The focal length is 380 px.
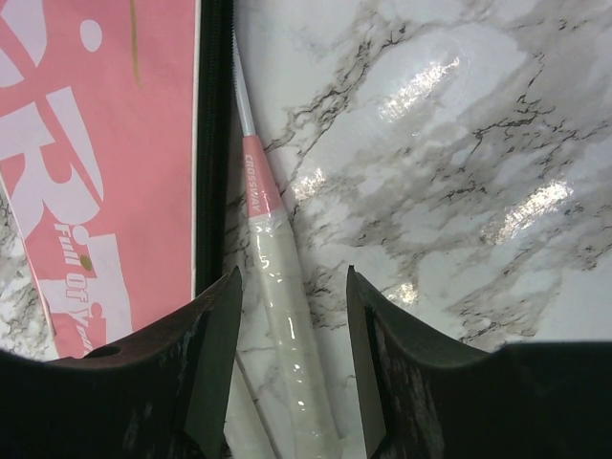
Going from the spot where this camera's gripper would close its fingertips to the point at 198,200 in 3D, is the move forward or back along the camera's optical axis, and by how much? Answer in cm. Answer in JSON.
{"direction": "forward", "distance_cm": 5.4}

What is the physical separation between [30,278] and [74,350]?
8.0 cm

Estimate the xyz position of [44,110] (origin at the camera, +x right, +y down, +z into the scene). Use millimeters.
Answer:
(-162, -74, 227)

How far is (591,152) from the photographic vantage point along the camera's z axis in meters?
0.18

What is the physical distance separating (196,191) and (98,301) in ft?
0.38

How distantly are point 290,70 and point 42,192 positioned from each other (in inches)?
7.19

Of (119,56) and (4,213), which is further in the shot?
(4,213)

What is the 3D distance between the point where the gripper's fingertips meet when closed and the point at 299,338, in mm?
86

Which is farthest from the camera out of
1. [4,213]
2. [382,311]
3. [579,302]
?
[4,213]

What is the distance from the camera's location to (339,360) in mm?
240

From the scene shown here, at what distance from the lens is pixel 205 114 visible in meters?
0.19

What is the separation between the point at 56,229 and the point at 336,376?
0.21m

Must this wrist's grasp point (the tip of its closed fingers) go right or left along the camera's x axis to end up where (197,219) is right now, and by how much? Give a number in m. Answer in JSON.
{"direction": "left", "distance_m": 0.055}

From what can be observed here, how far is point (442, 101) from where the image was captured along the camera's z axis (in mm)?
193

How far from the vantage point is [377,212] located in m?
0.21

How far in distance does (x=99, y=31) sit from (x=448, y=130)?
0.637ft

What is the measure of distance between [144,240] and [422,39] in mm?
190

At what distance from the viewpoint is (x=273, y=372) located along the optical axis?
257 mm

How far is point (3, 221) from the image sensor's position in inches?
11.95

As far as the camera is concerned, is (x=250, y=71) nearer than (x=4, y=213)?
Yes

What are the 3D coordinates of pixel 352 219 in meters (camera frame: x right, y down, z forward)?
(0.026, -0.007, 0.219)

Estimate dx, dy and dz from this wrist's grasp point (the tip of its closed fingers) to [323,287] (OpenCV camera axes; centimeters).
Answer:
(1.5, 1.5, 8.4)

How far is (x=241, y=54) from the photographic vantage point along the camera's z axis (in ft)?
0.72

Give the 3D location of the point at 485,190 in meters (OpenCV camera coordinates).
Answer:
(0.093, -0.021, 0.196)

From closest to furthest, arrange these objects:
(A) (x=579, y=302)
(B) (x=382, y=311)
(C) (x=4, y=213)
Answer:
1. (B) (x=382, y=311)
2. (A) (x=579, y=302)
3. (C) (x=4, y=213)

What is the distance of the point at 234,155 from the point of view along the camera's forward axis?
23.2 cm
